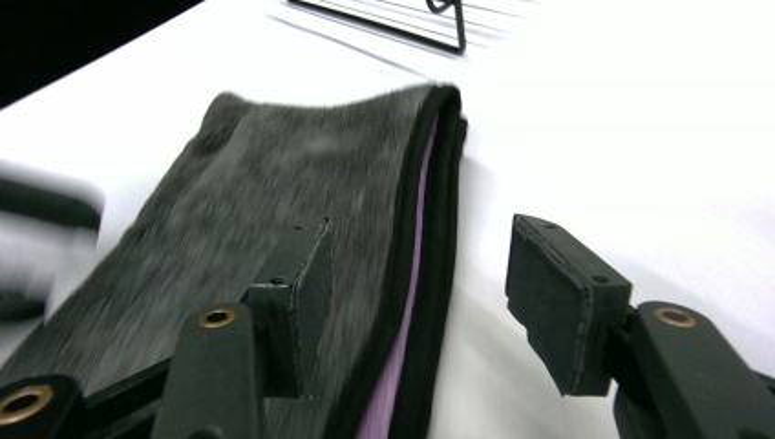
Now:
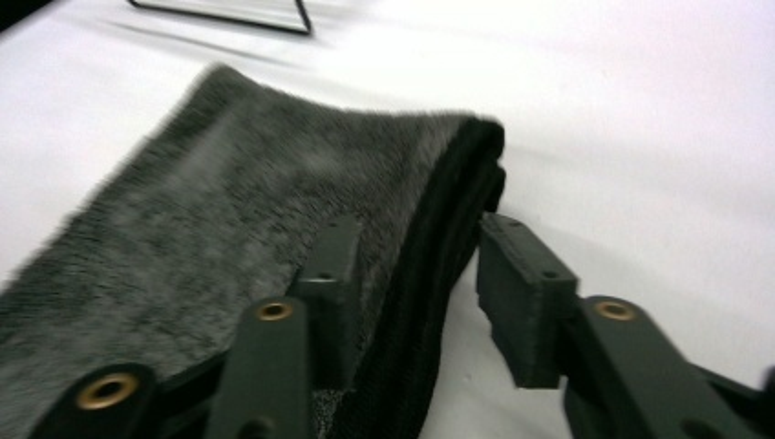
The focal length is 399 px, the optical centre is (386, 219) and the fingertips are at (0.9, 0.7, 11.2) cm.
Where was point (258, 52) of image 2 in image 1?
[403, 62]
